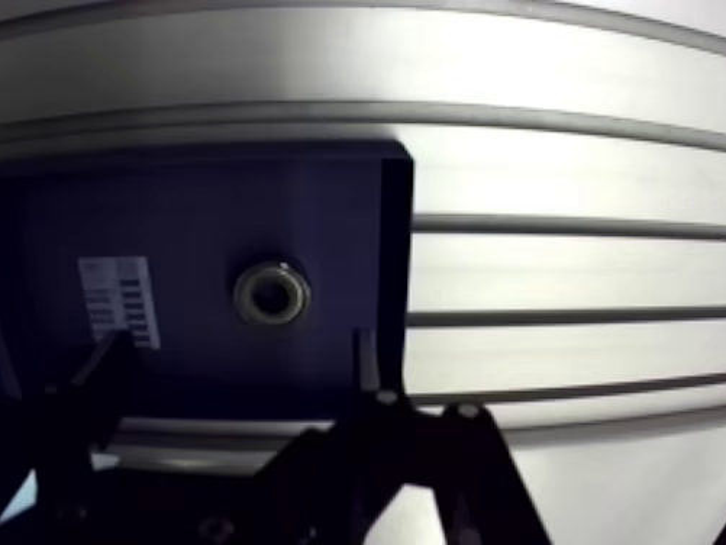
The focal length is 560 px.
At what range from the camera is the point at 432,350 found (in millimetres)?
279

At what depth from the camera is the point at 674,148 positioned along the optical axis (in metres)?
0.240

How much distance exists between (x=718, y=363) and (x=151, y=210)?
1.108 ft

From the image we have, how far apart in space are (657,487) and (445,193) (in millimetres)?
263

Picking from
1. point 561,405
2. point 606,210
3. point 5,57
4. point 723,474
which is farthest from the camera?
point 723,474

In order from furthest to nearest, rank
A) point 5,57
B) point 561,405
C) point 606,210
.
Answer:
point 561,405
point 606,210
point 5,57

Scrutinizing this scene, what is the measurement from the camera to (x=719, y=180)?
24.8 centimetres

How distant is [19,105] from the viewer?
0.211 m

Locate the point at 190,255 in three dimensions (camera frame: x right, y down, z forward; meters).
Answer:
(-0.077, -0.008, 0.242)

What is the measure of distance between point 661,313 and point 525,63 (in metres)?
0.163

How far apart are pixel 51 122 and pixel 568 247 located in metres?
0.252

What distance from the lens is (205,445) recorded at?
293 millimetres

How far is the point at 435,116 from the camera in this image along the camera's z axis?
23.3 cm

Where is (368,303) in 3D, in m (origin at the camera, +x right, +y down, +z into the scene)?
(0.003, 0.014, 0.257)

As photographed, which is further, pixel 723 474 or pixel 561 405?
pixel 723 474

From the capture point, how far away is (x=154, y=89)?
0.216 m

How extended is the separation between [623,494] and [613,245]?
0.184m

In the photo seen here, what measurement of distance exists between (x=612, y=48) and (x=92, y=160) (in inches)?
9.22

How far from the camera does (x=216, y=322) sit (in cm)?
25.7

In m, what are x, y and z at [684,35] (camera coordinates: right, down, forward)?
(0.158, -0.117, 0.221)

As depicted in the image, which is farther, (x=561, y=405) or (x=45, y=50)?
(x=561, y=405)

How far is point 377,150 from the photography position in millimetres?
213

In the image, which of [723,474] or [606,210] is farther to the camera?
[723,474]
